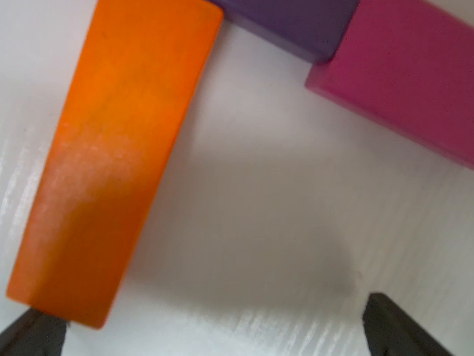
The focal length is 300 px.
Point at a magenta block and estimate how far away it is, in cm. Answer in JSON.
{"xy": [431, 78], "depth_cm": 7.8}
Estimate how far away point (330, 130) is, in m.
0.09
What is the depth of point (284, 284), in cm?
10.2
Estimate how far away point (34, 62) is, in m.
0.08
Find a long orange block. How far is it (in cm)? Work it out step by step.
Position in the image: (153, 28)
Endpoints: (58, 126), (164, 167)
Size in pixels = √((164 - 58)² + (167 - 126)²) = 114 px
Real size ≈ 2.8 cm
Depth = focal length × real size / size in pixels = 300 × 2.8 / 114 = 7.4 cm
